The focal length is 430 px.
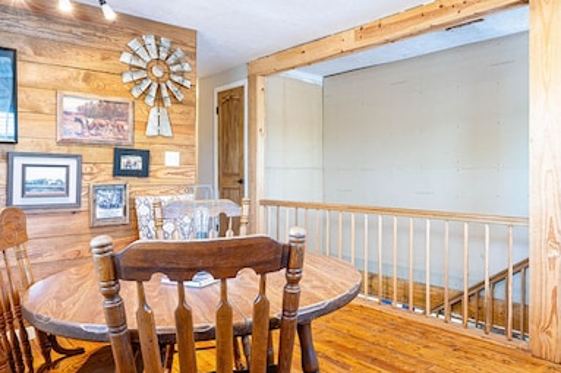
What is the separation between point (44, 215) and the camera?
10.6ft

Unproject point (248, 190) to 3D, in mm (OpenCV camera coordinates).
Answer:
(-332, 42, 4858)

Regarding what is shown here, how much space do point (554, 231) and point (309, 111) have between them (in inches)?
148

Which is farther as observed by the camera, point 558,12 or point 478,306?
point 478,306

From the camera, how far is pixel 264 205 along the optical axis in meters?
4.63

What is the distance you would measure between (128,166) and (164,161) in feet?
0.98

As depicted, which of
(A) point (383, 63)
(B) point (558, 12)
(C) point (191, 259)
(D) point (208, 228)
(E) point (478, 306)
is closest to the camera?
(C) point (191, 259)

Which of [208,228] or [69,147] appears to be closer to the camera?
[208,228]

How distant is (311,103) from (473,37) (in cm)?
232

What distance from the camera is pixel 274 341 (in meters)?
2.90

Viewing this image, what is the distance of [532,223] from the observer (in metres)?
2.50

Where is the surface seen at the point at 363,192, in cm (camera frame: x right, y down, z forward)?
(105, 7, 533)

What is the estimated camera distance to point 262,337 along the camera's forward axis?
1.08 m

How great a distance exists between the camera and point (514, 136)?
12.6 ft

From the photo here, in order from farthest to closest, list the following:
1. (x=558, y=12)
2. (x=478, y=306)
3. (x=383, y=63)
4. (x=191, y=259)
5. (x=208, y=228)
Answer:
(x=383, y=63)
(x=478, y=306)
(x=558, y=12)
(x=208, y=228)
(x=191, y=259)

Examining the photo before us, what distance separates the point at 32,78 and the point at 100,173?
79cm

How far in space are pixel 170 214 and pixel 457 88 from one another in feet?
11.4

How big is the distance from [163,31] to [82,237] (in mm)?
1776

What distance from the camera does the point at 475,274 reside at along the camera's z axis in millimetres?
4258

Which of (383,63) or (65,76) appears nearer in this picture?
(65,76)

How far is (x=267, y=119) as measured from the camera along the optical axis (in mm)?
5243

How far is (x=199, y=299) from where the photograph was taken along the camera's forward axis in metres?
1.44

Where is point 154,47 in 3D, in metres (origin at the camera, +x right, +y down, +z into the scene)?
(-1.01, -1.14, 3.64)
